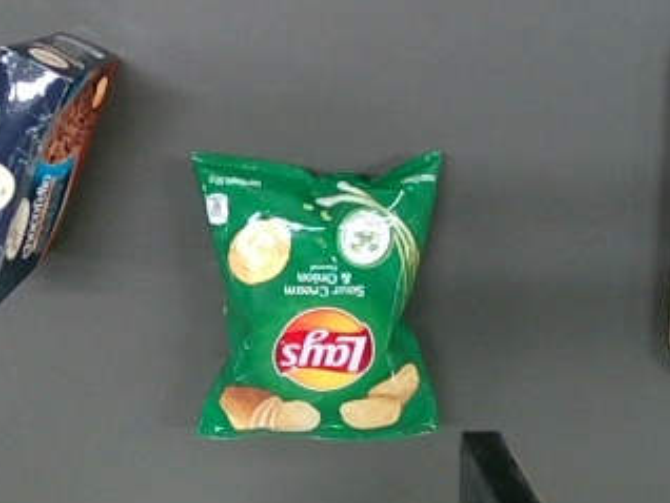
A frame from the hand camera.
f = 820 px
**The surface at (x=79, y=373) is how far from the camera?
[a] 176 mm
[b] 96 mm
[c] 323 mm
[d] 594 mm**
d

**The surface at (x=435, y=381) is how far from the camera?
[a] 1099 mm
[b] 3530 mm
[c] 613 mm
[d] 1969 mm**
c

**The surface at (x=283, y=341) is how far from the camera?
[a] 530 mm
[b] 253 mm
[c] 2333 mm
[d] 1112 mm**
a

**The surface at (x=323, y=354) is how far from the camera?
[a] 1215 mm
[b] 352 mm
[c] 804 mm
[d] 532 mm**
d

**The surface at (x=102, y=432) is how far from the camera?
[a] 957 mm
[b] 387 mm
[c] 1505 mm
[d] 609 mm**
d

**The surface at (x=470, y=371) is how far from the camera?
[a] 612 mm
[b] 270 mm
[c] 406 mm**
a

